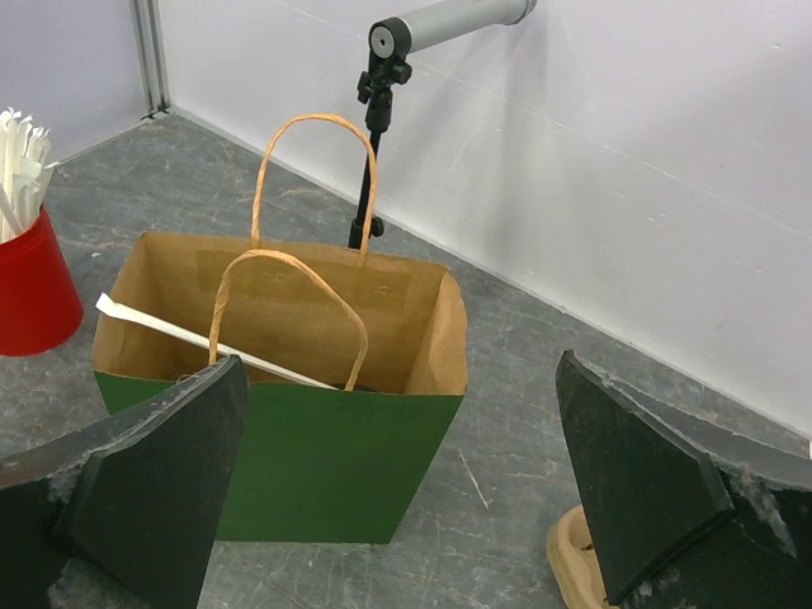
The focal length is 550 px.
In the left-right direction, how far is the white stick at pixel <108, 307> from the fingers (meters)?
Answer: 0.171 meters left
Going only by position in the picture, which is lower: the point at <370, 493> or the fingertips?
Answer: The point at <370, 493>
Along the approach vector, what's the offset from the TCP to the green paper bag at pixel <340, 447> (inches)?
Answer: Roughly 3.0 inches
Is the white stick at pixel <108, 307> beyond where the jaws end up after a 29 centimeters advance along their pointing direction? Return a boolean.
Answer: False
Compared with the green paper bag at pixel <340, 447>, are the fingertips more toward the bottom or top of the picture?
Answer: Top
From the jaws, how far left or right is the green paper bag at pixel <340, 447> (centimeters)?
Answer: 4.3 centimeters left
